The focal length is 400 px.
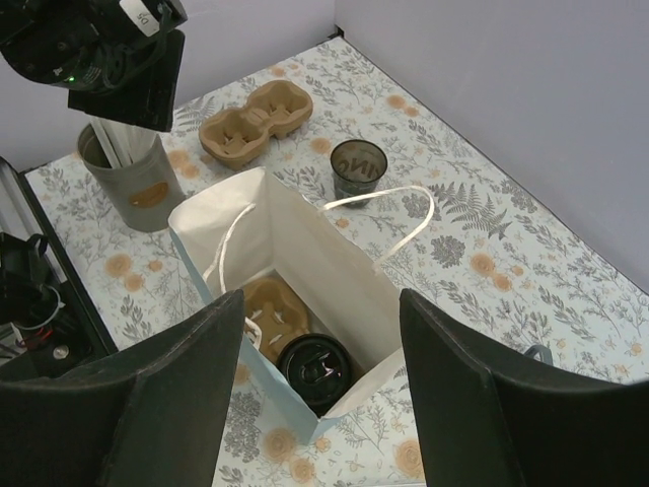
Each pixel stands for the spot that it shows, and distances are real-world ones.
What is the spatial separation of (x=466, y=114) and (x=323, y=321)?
0.510 m

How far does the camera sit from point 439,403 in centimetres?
9.8

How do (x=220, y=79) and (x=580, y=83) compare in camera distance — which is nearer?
(x=580, y=83)

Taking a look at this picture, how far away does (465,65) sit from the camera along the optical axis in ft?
2.343

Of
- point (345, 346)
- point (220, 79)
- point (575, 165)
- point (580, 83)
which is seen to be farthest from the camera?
point (220, 79)

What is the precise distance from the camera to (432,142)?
0.773m

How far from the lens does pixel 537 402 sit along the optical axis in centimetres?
5.3

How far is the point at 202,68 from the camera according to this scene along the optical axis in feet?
2.620

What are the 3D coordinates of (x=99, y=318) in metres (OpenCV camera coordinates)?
(-0.325, 0.101, 0.571)

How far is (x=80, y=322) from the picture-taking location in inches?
22.15

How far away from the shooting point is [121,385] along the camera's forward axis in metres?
0.063

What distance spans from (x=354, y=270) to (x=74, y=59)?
0.266 m

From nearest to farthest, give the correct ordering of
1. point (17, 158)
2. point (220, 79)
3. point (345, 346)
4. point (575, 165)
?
point (345, 346)
point (575, 165)
point (17, 158)
point (220, 79)

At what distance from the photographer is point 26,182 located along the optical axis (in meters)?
0.677

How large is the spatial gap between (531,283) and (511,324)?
8.4 cm

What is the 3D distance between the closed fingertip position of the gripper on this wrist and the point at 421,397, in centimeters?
5.1

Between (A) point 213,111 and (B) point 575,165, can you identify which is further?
(A) point 213,111

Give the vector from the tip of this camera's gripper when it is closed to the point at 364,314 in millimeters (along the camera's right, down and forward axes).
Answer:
(42, 48, 258)

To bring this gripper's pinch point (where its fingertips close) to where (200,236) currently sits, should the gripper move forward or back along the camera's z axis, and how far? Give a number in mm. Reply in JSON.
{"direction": "forward", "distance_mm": 228}

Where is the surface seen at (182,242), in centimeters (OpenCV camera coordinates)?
(-12.0, -0.4, 33.4)

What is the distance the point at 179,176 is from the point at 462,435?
0.700 meters

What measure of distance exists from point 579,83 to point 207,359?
682mm

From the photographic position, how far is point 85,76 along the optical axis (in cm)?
27.5

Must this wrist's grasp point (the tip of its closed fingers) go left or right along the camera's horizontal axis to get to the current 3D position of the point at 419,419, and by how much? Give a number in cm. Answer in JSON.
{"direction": "right", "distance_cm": 3.0}

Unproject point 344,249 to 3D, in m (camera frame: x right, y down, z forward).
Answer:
(0.018, 0.001, 0.362)

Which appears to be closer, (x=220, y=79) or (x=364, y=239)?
(x=364, y=239)

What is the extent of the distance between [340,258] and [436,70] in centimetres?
56.7
